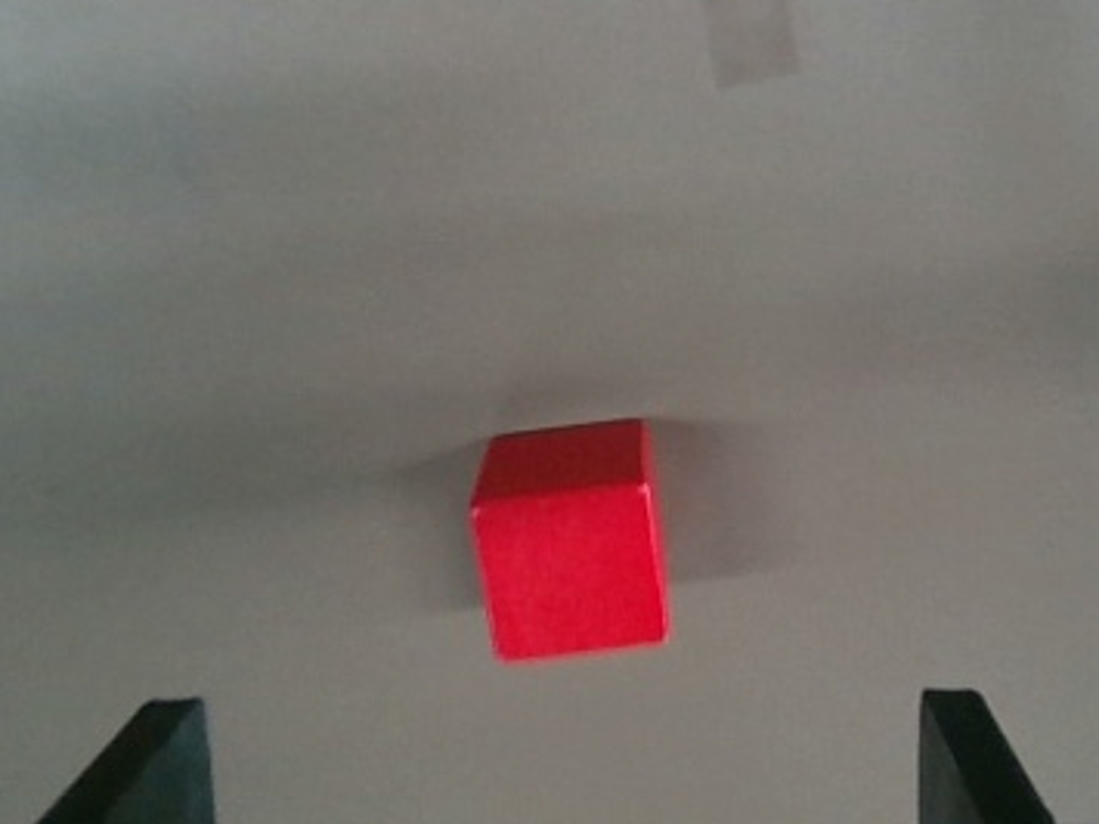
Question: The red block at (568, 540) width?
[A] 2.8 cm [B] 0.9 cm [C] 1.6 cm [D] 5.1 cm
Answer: [D] 5.1 cm

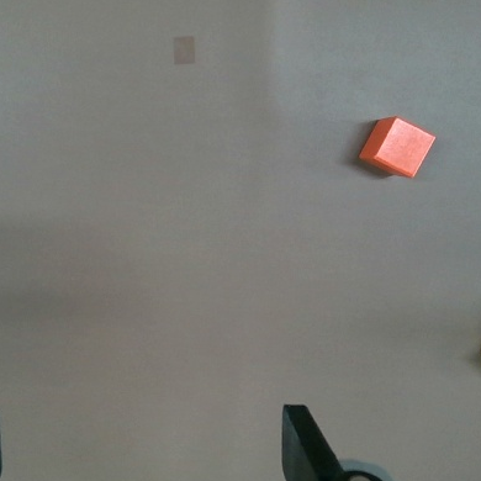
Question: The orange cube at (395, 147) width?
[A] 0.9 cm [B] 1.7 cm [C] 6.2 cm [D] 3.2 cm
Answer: [C] 6.2 cm

